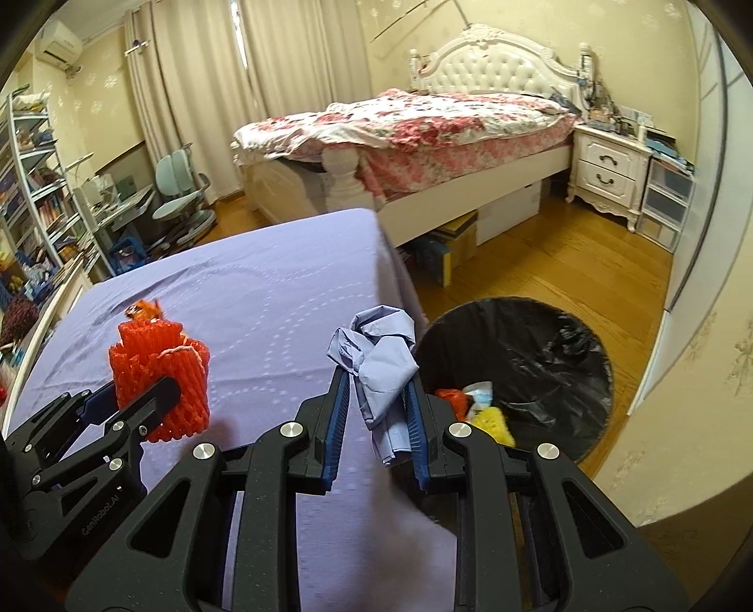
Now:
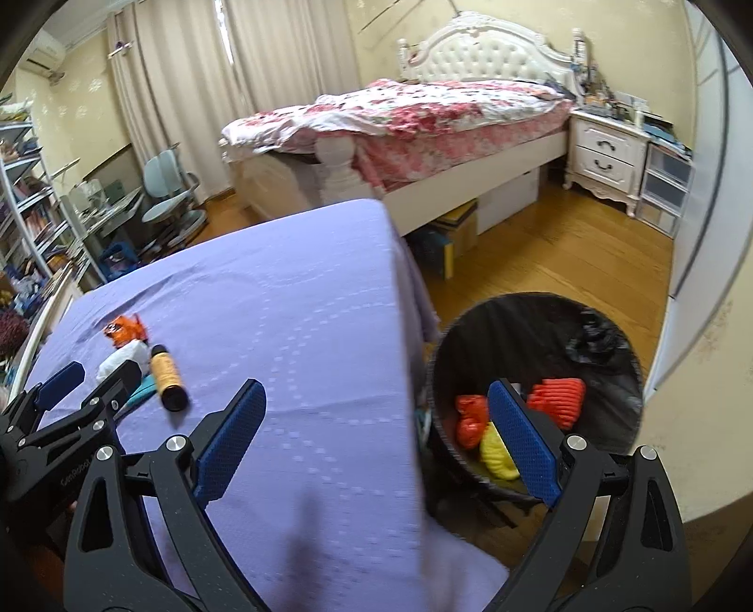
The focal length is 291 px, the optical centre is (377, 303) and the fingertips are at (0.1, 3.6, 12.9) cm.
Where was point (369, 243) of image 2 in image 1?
[360, 246]
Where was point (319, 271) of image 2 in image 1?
[316, 268]
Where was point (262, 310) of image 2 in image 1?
[266, 298]
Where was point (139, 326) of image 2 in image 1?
[158, 309]
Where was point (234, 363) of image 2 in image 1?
[239, 339]
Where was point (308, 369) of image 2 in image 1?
[300, 344]
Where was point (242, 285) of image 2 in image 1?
[251, 278]
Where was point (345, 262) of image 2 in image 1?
[339, 261]
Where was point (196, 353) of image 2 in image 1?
[209, 332]
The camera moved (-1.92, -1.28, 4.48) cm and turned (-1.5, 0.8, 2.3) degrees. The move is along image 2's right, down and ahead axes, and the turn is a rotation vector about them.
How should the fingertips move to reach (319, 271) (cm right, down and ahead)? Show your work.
Match in image 1: (316, 268)
Lens distortion: small
Corrected for the turn = (316, 268) rotated by (1.5, -0.8, -2.3) degrees = (310, 263)
Shift in x = 310 − 319 = -9 px, too small to triangulate
Depth by eye ≈ 24.5 cm
Right of the camera ≈ -5.0 cm
Down from the camera ≈ -2.8 cm
From the fingertips = (right, down, depth) − fingertips = (-5.0, -2.8, 24.5) − (0.1, 3.6, 12.9) = (-5.1, -6.4, 11.6) cm
If I closed now, would that point be between the fingertips? no
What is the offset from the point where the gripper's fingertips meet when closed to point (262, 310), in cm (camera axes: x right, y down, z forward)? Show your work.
Match in image 1: (266, 298)
Lens distortion: too large to triangulate
Depth by eye ≈ 22.6 cm
Right of the camera ≈ -9.5 cm
Down from the camera ≈ 0.5 cm
From the fingertips = (right, down, depth) − fingertips = (-9.5, 0.5, 22.6) − (0.1, 3.6, 12.9) = (-9.6, -3.1, 9.7) cm
If I closed now, would that point be between the fingertips? no
